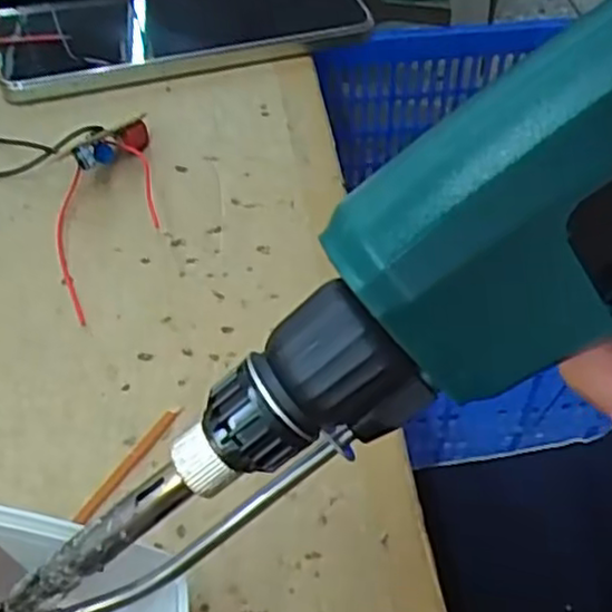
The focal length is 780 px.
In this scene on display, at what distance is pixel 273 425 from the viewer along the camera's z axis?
0.447 feet

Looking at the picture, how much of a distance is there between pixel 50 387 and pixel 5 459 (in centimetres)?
2.5

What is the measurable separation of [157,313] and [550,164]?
159 mm

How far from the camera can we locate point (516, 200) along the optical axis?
119mm

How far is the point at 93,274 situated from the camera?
262mm

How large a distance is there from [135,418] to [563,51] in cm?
15.3

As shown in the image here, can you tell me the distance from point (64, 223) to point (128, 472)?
0.346ft

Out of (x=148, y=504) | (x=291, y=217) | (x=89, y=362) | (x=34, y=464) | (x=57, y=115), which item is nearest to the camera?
(x=148, y=504)

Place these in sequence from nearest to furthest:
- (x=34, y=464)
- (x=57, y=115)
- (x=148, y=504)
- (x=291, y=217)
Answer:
(x=148, y=504), (x=34, y=464), (x=291, y=217), (x=57, y=115)

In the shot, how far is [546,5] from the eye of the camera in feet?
6.638

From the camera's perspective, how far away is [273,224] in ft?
0.904

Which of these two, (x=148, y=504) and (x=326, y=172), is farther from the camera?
(x=326, y=172)

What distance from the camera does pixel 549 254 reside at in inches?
4.99

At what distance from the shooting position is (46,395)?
0.232 meters

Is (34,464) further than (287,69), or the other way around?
(287,69)

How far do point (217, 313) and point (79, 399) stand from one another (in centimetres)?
4.9

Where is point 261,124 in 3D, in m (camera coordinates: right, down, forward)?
(-0.018, -0.074, 0.315)

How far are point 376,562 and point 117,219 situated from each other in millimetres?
153

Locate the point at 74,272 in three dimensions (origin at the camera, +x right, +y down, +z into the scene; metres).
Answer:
(-0.078, -0.011, 0.263)

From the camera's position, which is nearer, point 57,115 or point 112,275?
point 112,275

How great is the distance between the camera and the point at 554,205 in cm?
12.1

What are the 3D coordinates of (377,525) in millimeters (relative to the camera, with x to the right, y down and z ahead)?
(18, 56, 201)

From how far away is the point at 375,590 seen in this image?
0.627 ft
